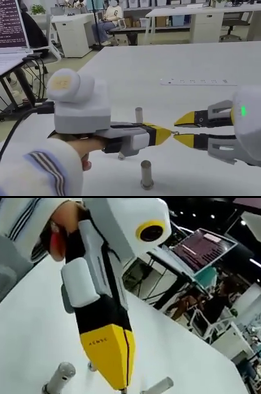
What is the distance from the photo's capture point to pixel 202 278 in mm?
1807

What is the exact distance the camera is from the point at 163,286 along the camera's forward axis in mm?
2081

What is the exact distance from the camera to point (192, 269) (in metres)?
0.65

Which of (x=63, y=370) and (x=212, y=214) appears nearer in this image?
(x=63, y=370)

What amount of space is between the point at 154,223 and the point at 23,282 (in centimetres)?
29.4

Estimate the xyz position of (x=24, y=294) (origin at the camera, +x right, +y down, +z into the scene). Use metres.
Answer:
(-0.202, -0.010, 0.289)

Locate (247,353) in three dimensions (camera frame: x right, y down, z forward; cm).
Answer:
(253.7, 110.1, 292.5)

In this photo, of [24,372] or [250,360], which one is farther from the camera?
[250,360]

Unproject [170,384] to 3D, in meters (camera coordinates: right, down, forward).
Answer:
(0.068, 0.142, 0.250)

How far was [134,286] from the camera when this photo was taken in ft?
8.37

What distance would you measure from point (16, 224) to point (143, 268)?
2414 millimetres

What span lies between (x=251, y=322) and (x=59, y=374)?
243.25 inches

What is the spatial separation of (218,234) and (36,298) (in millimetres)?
778

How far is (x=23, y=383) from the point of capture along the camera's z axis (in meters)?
0.17

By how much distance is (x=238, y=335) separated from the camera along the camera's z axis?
2.82 m

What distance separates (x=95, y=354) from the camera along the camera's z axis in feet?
0.35

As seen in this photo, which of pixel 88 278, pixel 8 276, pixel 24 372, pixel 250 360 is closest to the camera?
pixel 88 278

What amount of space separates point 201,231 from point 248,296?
5.69 metres

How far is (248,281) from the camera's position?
517.4cm

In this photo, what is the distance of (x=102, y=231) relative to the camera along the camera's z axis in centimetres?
13.8

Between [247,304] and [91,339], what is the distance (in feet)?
20.99

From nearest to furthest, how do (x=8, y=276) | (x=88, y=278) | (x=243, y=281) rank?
(x=88, y=278)
(x=8, y=276)
(x=243, y=281)
